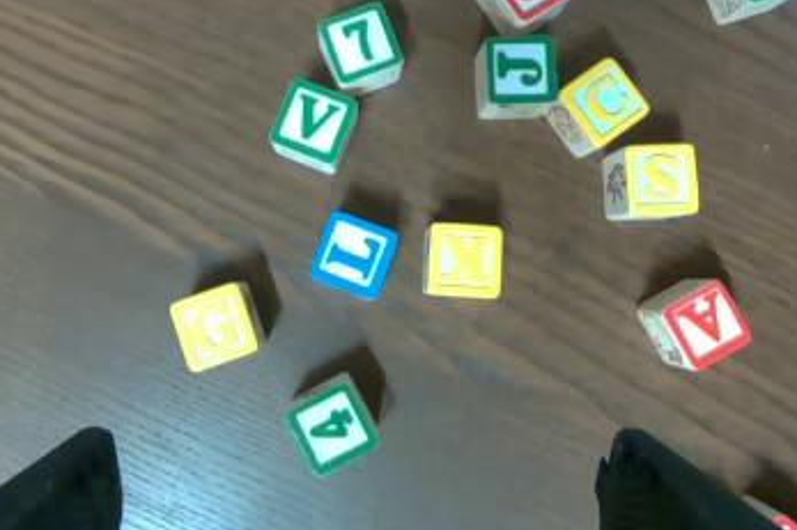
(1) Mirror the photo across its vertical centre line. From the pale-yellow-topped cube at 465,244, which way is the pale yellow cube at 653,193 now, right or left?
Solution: left
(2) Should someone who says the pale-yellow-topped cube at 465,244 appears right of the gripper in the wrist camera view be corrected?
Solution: no
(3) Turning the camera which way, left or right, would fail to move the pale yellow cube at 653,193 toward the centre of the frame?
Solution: left
